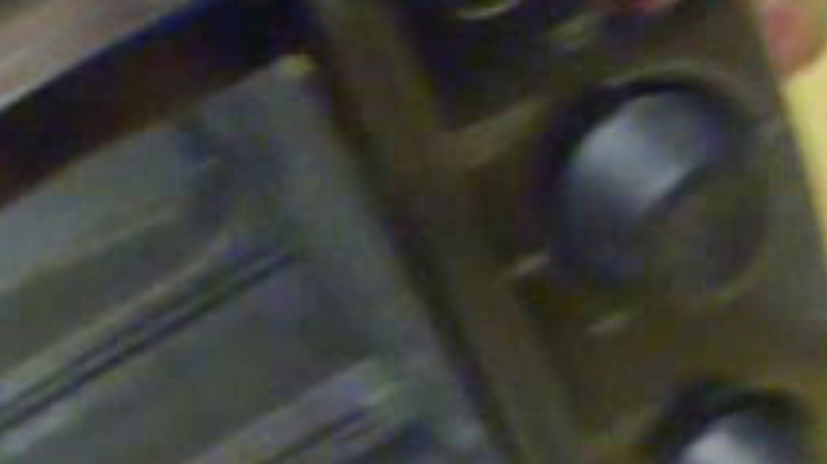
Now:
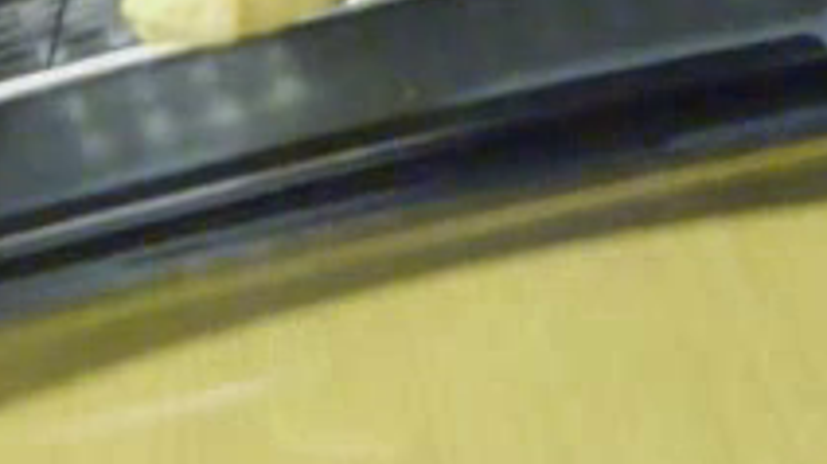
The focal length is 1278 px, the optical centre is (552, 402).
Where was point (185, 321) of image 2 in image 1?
out of view
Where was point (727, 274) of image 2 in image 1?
out of view
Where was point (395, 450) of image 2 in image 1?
out of view
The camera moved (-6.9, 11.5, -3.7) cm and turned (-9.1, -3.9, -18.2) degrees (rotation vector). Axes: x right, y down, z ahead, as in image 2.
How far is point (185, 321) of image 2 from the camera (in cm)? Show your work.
In image 1: out of view, so can't triangulate
Depth ≈ 31.0 cm
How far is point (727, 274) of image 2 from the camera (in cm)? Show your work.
In image 1: out of view, so can't triangulate
Depth ≈ 30.8 cm
